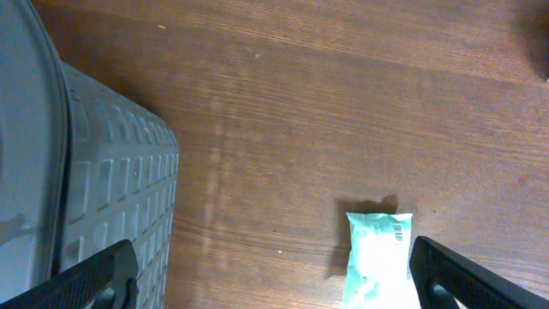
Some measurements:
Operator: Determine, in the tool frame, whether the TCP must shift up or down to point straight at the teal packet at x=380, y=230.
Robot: down
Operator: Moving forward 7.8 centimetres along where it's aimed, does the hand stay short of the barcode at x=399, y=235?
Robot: Yep.
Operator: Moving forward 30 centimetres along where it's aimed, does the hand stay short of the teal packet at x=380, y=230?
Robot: Nope.
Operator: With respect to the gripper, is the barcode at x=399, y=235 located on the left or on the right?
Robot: right
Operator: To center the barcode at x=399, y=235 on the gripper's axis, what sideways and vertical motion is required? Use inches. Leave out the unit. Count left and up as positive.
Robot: (-5.9, -6.4)
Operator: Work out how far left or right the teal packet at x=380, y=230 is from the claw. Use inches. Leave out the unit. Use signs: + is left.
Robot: -5.0
